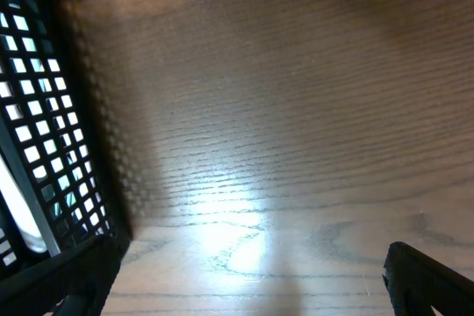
Q: Operator question: how far should I jog the arm left/right and up/down to center on the black basket at pixel x=28, y=90 (millimeters)? Reply in plain English.
A: The in-plane displacement between the gripper axis and the black basket at pixel x=28, y=90 amounts to 130 mm to the left and 38 mm up.
Q: Along the approach direction, how far must the gripper still advance to reach the black basket at pixel x=28, y=90 (millimeters)? Reply in plain English.
A: Measured along the approach axis, the fingertips are short of the black basket at pixel x=28, y=90 by 94 mm.
